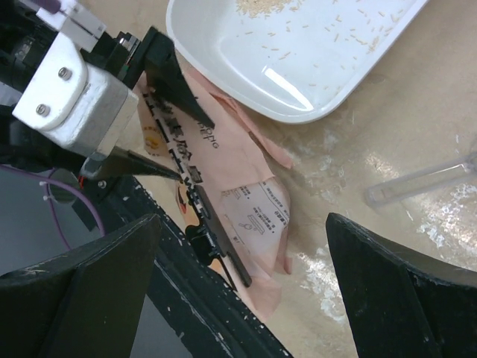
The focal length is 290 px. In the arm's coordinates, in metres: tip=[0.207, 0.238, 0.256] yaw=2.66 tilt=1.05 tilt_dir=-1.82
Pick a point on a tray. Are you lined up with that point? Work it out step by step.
Tray: pixel (291, 63)
Going straight down, the gripper lands at: (314, 220)
Error right in the image ≈ -0.023 m
Error up in the image ≈ 0.212 m
Image right, in the arm's axes = (cos(yaw), sin(yaw)) = (cos(2.66), sin(2.66)) = (-0.886, 0.463)
Image up, in the arm's axes = (-sin(yaw), cos(yaw)) = (-0.463, -0.886)
Move = error right · image right + error up · image up = -0.023 · (-0.886, 0.463) + 0.212 · (-0.463, -0.886) = (-0.078, -0.198) m
Goal = tip + move = (0.207, 0.238) + (-0.078, -0.198) = (0.129, 0.040) m
Length of the move = √((-0.078)² + (-0.198)²) = 0.213 m
Lined up (within 0.02 m)? 0.213 ≥ 0.02, so no
